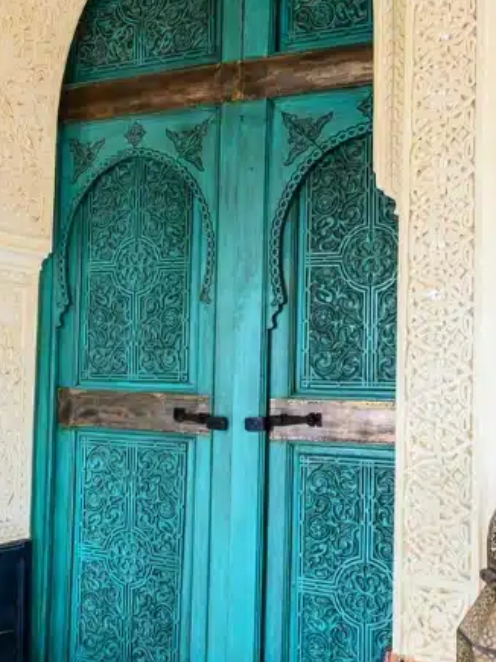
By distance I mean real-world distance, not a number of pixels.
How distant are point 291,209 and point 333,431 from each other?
65 centimetres

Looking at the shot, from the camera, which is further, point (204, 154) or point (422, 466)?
point (204, 154)

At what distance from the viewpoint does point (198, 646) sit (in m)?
3.08

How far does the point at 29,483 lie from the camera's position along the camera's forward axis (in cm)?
340

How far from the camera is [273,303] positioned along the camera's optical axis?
9.66ft

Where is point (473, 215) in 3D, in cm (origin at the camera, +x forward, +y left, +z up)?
(208, -46, 24)

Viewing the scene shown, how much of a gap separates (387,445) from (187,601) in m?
0.82

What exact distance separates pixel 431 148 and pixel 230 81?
1089 millimetres

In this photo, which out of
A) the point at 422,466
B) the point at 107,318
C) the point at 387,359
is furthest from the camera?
the point at 107,318

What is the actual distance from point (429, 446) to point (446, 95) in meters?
0.73

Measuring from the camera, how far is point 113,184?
3345 millimetres

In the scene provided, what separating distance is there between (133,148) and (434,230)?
4.68 feet

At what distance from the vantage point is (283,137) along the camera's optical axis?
2.97 metres

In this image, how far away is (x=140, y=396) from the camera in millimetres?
3228

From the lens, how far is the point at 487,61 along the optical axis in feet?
6.81

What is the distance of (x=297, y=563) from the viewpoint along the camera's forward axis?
115 inches

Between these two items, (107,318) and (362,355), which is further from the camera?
(107,318)

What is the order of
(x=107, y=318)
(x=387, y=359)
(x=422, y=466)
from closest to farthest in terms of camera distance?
1. (x=422, y=466)
2. (x=387, y=359)
3. (x=107, y=318)

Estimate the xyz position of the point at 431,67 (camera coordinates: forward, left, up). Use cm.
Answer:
(213, -39, 56)

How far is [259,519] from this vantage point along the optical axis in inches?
116

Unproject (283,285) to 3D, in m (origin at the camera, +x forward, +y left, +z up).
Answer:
(2.94, -0.10, 0.13)

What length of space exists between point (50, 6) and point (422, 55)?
1.56 metres

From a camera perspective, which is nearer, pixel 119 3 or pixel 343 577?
pixel 343 577
